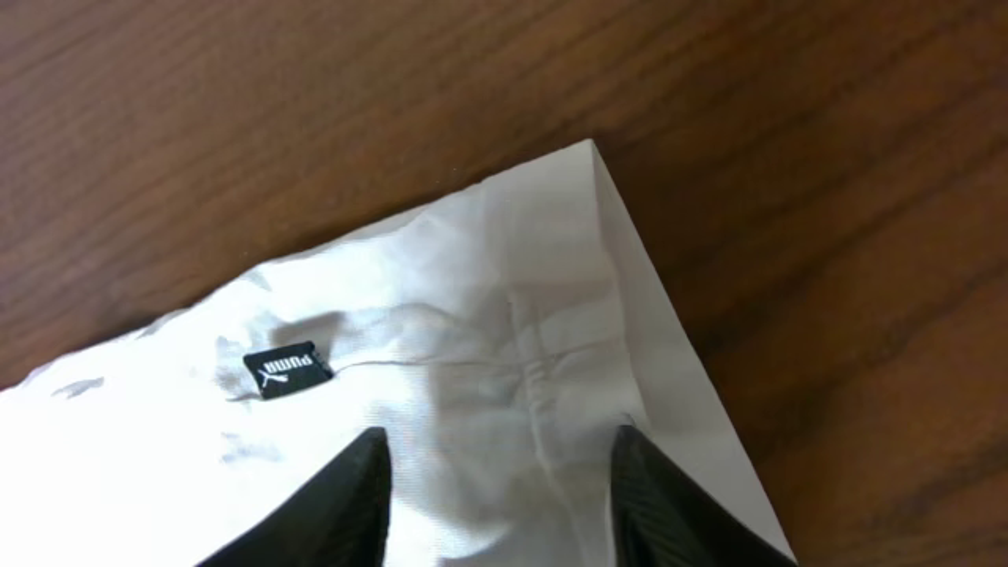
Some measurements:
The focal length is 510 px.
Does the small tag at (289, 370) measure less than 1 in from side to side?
yep

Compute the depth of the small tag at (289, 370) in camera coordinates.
11.3 cm

